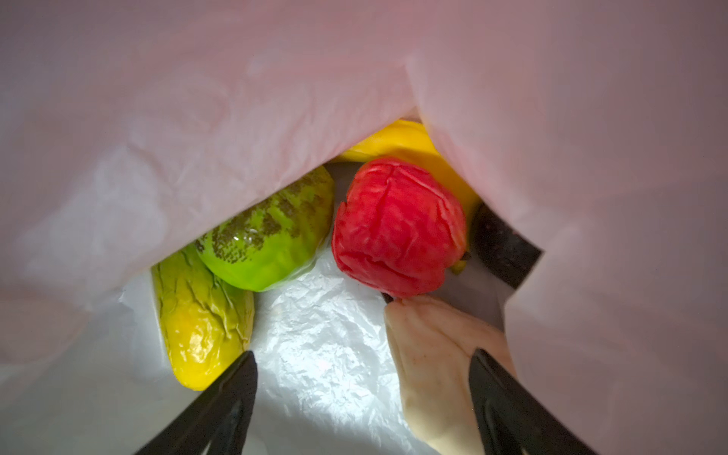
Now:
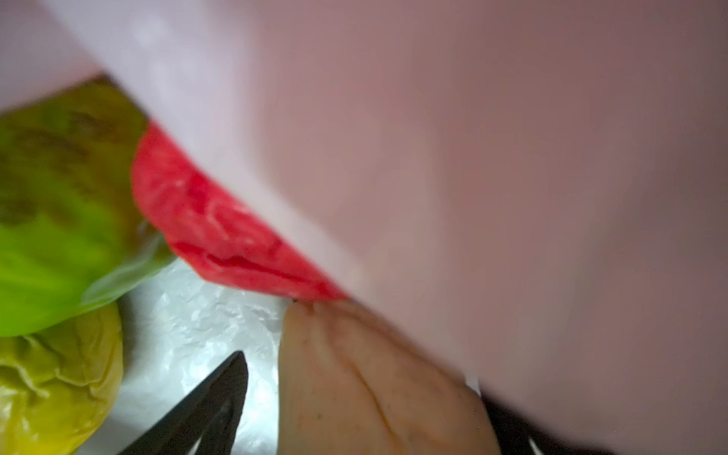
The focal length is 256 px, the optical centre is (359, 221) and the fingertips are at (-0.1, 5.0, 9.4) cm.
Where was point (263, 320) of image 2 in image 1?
[343, 321]
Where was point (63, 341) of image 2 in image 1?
[240, 308]
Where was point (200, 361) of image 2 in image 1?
[296, 344]
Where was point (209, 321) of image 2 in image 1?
[306, 317]
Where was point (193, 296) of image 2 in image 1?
[299, 298]
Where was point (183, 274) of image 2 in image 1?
[296, 283]
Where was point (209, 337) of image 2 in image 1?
[304, 328]
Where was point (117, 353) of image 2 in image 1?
[251, 327]
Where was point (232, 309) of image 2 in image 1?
[324, 310]
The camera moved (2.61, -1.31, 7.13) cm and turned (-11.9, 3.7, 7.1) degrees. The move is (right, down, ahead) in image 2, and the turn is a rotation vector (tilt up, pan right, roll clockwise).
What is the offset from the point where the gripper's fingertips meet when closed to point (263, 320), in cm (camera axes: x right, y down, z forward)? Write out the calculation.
Same point in image 1: (343, 321)
Lens distortion: small
With the camera's turn undone = (343, 321) rotated by (11.9, -3.7, -7.1) degrees = (336, 266)
Parallax in x = 336 - 263 = 73 px
Pixels from centre = 336 - 359 = -23 px
Depth = (focal length * move right - pixels from centre * move ahead) / parallax = (256 * 2.61 - (-23) * 7.13) / 73 = (668.16 - (-163.99)) / 73 = 832.15 / 73 = 11.4 cm
Right of the camera: about -4.3 cm
Down from the camera: about 4.2 cm
From the fingertips = (right, down, depth) - fingertips = (-4.3, 4.2, 11.4) - (-0.1, 5.0, 9.4) = (-4.2, -0.8, 2.0) cm
Is that point where the fingertips would close? no
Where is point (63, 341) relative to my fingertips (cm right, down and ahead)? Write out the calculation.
Same point in image 1: (240, 308)
Lens distortion: small
With the camera's turn undone = (240, 308) rotated by (11.9, -3.7, -7.1) degrees = (235, 268)
Parallax in x = 235 - 63 = 172 px
Pixels from centre = 235 - 359 = -124 px
Depth = (focal length * move right - pixels from centre * move ahead) / parallax = (256 * 2.61 - (-124) * 7.13) / 172 = (668.16 - (-884.12)) / 172 = 1552.28 / 172 = 9.0 cm
Right of the camera: about -10.5 cm
Down from the camera: about 4.0 cm
From the fingertips = (right, down, depth) - fingertips = (-10.5, 4.0, 9.0) - (-0.1, 5.0, 9.4) = (-10.4, -1.0, -0.4) cm
Is that point where the fingertips would close? no
